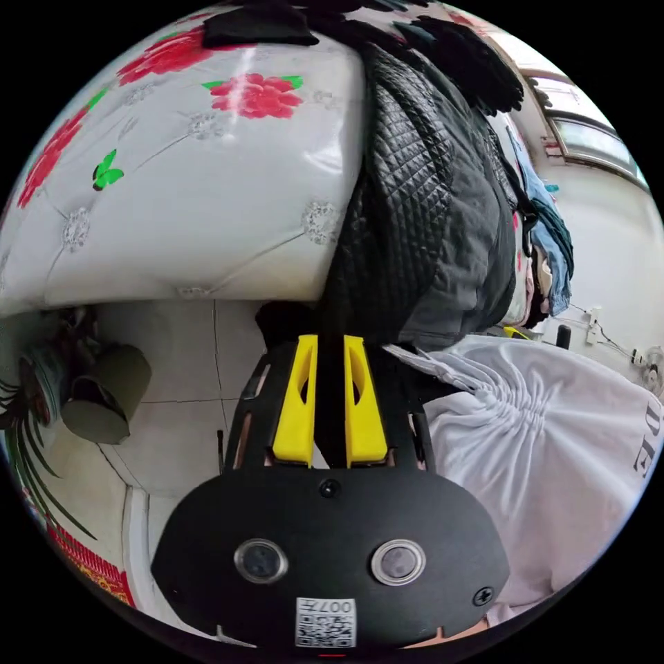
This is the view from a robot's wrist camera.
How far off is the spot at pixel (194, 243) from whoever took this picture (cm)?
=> 10.6 cm.
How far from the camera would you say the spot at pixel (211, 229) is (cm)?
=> 10.8 cm.
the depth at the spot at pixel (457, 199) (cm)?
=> 18.4 cm.
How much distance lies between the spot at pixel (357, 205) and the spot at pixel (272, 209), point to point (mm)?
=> 74 mm.
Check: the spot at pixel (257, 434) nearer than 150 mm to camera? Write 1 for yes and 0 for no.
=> 1
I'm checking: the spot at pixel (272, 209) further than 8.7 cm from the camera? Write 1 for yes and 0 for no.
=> 1
